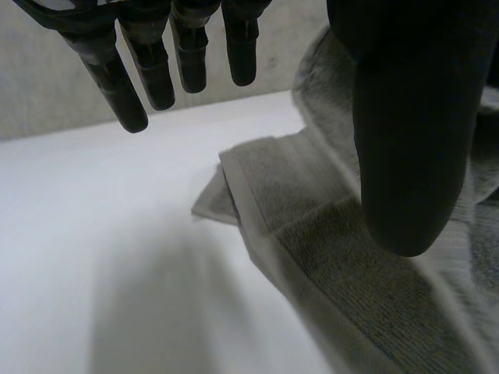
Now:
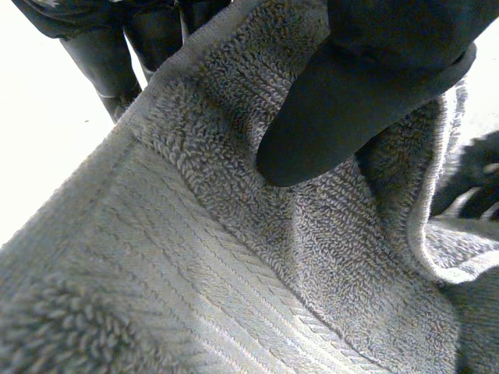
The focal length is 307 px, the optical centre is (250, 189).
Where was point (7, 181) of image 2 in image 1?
[30, 145]
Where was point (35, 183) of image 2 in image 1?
[54, 142]
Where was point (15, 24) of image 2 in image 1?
out of view
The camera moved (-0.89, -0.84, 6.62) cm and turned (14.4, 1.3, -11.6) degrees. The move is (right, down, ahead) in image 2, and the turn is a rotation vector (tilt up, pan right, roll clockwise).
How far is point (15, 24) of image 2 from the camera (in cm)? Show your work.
In image 1: out of view, so can't triangulate
Depth by eye ≈ 48.9 cm
